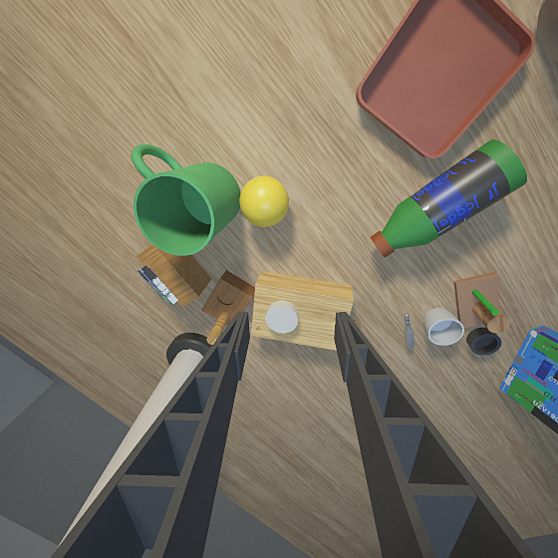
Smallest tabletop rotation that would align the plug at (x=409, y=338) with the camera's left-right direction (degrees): 73
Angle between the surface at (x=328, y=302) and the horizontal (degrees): 1
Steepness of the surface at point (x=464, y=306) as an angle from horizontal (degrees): 1
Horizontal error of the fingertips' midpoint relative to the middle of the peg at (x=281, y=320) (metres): 0.151
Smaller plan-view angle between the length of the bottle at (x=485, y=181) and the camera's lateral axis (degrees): 41
